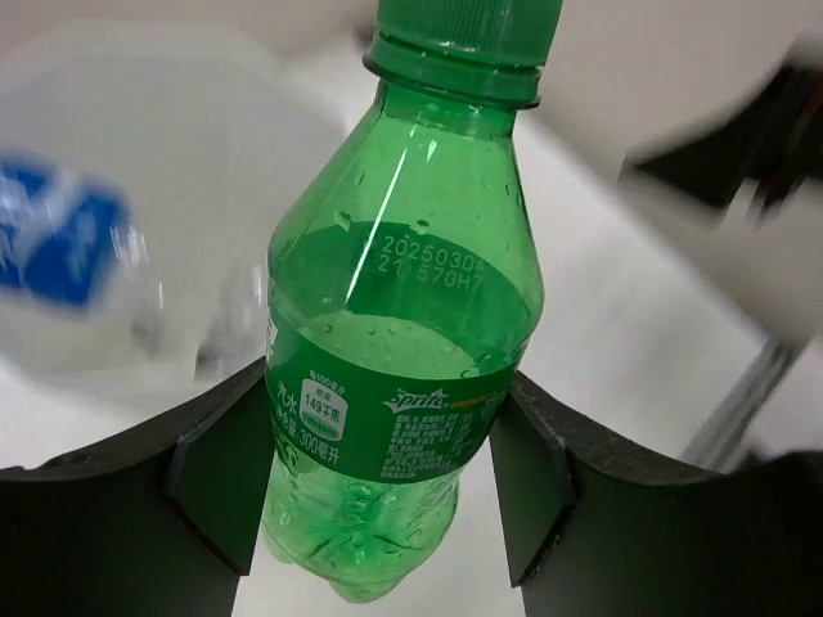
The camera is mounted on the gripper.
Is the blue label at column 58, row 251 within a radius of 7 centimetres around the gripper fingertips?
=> No.
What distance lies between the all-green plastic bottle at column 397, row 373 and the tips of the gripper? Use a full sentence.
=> The distance from the fingertips to the all-green plastic bottle at column 397, row 373 is 2.2 inches.
